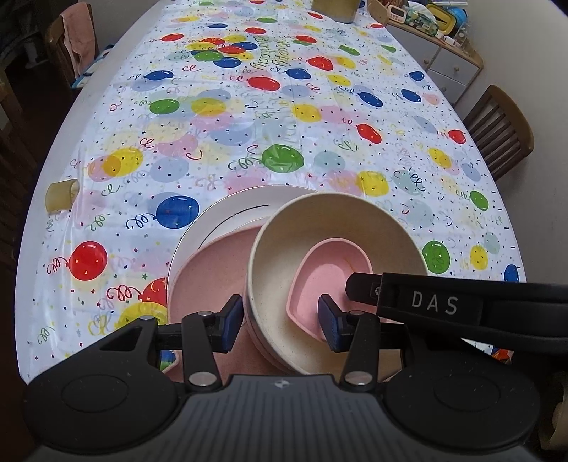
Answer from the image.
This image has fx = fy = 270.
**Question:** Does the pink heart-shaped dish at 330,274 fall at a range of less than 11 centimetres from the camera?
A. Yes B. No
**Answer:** B

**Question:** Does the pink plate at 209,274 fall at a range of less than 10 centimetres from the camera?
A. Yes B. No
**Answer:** B

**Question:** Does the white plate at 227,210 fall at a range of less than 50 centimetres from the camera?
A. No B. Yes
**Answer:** B

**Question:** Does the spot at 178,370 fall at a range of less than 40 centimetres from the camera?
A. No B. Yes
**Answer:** B

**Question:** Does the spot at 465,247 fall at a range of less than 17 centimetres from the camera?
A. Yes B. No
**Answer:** B

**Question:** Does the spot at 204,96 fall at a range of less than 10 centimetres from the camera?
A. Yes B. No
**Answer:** B

